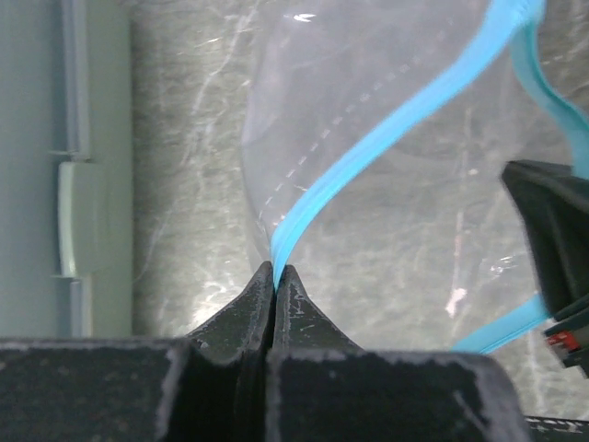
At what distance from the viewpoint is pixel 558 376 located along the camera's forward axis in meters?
0.407

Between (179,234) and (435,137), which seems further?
(179,234)

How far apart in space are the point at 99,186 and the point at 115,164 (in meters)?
0.053

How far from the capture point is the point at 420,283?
41.1 centimetres

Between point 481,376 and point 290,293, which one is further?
point 290,293

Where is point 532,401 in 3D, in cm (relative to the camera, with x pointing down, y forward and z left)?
(19.1, 41.3, -25.2)

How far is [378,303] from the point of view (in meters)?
0.418

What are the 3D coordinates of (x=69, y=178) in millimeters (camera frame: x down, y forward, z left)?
(-32, 292, 165)

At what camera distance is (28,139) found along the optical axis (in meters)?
0.282

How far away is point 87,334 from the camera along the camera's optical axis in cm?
33.4

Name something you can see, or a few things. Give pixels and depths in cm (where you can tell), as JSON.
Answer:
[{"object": "zip-top bag", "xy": [387, 212], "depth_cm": 40.6}, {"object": "teal zipper", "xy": [387, 129]}]

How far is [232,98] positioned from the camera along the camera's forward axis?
409mm

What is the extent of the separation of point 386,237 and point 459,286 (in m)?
0.091

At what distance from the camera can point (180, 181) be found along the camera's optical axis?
424mm

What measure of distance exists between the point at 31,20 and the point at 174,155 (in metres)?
0.167

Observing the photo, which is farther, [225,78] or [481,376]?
[225,78]

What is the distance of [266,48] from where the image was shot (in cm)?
40.0

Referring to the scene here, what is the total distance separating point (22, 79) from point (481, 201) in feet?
1.330
